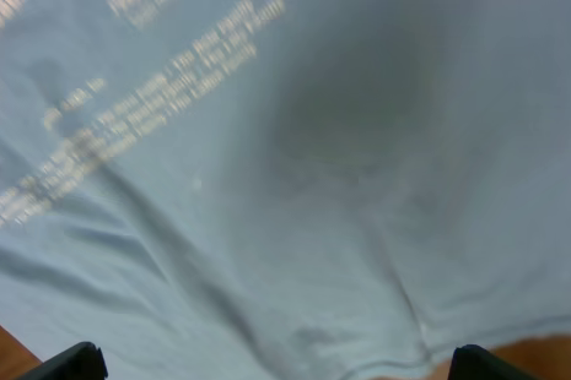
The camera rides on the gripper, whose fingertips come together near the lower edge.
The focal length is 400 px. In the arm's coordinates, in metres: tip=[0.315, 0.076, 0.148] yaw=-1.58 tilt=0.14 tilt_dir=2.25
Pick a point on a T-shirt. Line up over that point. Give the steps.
T-shirt: pixel (281, 194)
Where the gripper would land: (308, 144)
Offset right in the picture ≈ -0.016 m
Offset up in the picture ≈ -0.033 m
Picture right, in the arm's axes = (cos(yaw), sin(yaw)) = (cos(-1.58), sin(-1.58)) = (-0.009, -1.000)
Picture up, in the arm's axes = (-sin(yaw), cos(yaw)) = (1.000, -0.009)
Move = offset right × picture right + offset up × picture up = -0.016 × (-0.009, -1.000) + (-0.033) × (1.000, -0.009) = (-0.033, 0.016) m
Target = tip + move = (0.315, 0.076) + (-0.033, 0.016) = (0.282, 0.092) m
Length of the move = √((-0.033)² + 0.016²) = 0.037 m
Already lined up (within 0.02 m)? 0.037 ≥ 0.02, so no
